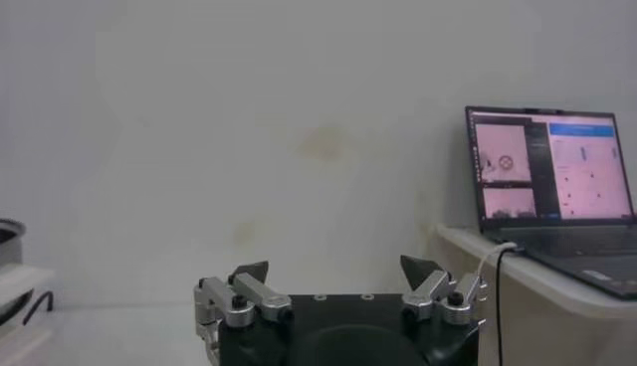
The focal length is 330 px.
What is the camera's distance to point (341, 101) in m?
0.646

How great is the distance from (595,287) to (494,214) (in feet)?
0.769

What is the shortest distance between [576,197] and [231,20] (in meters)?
0.760

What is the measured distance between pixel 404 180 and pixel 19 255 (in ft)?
1.988

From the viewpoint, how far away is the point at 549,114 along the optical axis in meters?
0.690

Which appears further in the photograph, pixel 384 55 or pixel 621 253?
pixel 384 55

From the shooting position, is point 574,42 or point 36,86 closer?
point 36,86

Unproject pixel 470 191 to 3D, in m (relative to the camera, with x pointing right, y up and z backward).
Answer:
(0.325, -0.005, -0.713)

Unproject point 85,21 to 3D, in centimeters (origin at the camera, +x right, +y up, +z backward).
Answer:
(-40.9, 29.0, -56.1)

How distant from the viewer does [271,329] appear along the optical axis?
0.471 ft

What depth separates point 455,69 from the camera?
67.7 centimetres

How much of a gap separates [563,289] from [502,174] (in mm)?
297

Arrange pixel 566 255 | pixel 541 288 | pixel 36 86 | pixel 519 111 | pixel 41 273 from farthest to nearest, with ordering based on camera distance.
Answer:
pixel 519 111, pixel 36 86, pixel 566 255, pixel 541 288, pixel 41 273

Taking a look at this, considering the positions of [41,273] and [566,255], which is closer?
[41,273]

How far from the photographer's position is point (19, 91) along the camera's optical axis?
0.557m

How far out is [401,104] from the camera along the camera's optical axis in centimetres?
66.7

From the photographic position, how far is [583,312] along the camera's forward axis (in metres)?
0.363

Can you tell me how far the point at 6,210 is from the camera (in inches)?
22.62

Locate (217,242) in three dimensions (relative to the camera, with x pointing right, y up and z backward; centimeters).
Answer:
(-20.3, -10.4, -63.9)

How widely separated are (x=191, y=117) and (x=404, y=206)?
457 mm

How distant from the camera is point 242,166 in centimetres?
63.0

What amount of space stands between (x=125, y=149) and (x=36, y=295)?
1.038 feet

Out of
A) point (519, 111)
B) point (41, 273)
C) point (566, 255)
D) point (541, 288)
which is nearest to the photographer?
point (41, 273)
